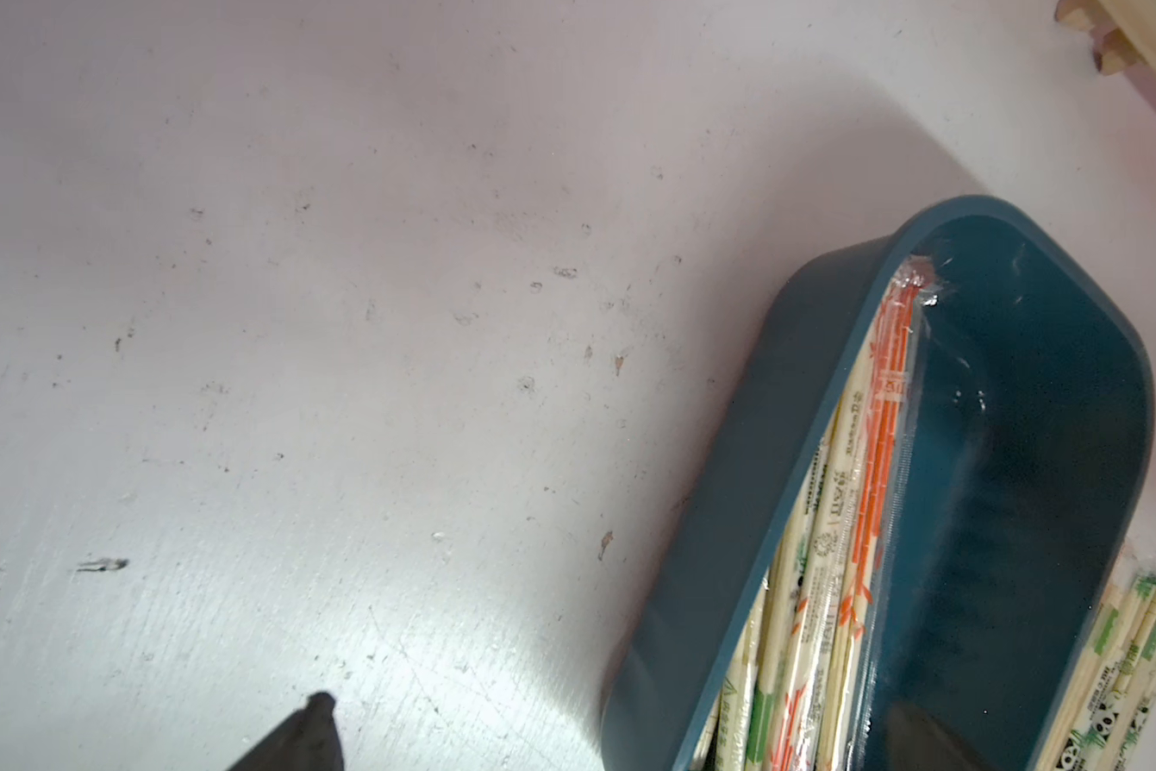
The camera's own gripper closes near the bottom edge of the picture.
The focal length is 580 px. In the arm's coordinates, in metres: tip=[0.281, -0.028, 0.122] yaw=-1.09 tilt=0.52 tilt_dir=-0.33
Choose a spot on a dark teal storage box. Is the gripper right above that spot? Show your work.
Dark teal storage box: at (1036, 405)
Going straight down, the gripper lands at: (478, 541)
Offset right in the image ≈ 0.248 m
Offset up in the image ≈ 0.035 m
Image right, in the arm's axes = (cos(yaw), sin(yaw)) = (cos(-1.09), sin(-1.09)) = (0.462, -0.887)
Image up, in the arm's axes = (-sin(yaw), cos(yaw)) = (0.887, 0.462)
Move = offset right * image right + offset up * image up = 0.248 * (0.462, -0.887) + 0.035 * (0.887, 0.462) = (0.146, -0.204) m
Goal = tip + move = (0.281, -0.028) + (0.146, -0.204) = (0.427, -0.232) m
Distance to move = sqrt(0.146^2 + (-0.204)^2) = 0.251 m
Lined up (within 0.02 m)? 0.251 >= 0.02, so no
